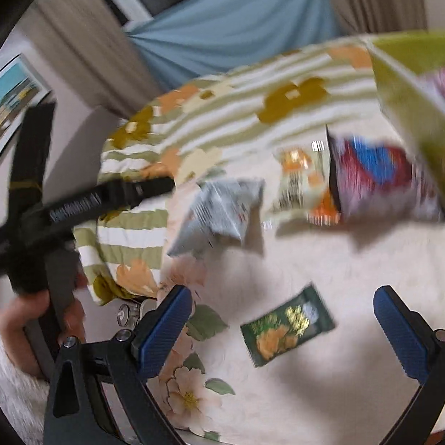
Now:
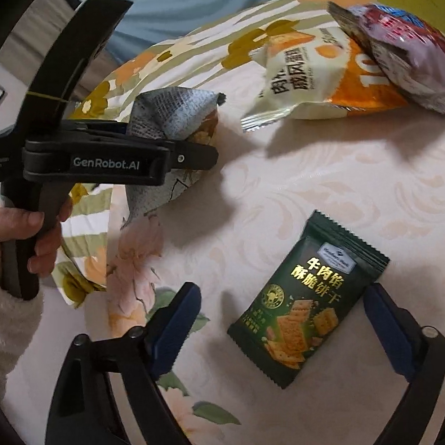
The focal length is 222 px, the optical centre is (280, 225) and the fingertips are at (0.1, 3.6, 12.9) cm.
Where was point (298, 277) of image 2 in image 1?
[287, 313]
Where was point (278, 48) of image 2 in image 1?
[287, 168]
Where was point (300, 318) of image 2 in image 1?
[279, 334]
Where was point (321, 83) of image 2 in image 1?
[307, 203]
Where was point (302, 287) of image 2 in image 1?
[287, 319]
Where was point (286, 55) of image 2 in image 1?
[289, 178]
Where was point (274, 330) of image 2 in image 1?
[265, 337]
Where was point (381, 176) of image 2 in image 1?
[339, 258]
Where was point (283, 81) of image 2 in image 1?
[285, 199]
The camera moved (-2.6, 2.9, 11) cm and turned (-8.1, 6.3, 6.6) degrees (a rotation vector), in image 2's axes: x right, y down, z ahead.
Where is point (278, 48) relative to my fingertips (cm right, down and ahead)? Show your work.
In image 1: (287, 168)
Lens distortion: too large to triangulate
Depth by eye ~ 11.5 cm
Right of the camera ~ -0.2 cm
Down from the camera ~ -12.2 cm
From the fingertips = (right, down, depth) - fingertips = (-0.2, -12.2, 11.5) - (0.1, 3.6, 12.9) = (-0.3, -15.8, -1.4) cm
Is that point where the fingertips would close? no
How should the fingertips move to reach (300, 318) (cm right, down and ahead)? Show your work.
In image 1: (279, 334)
Lens distortion: large, but it has little effect on this depth
Corrected for the turn = (279, 334) rotated by (8.1, -6.3, -6.6) degrees = (265, 298)
Shift in x = 265 - 300 = -35 px
Pixels from centre = 265 - 280 = -15 px
Depth = (focal length * move right - pixels from centre * move ahead) / shift = (222 * (-2.6) - (-15) * 11) / (-35) = (-577.2 - (-165)) / (-35) = -412.2 / (-35) = 11.8 cm
Right of the camera ~ 1.1 cm
Down from the camera ~ 5.3 cm
From the fingertips = (right, down, depth) - fingertips = (1.1, 5.3, 11.8) - (0.1, 3.6, 12.9) = (1.0, 1.7, -1.1) cm
Is that point where the fingertips would close? maybe
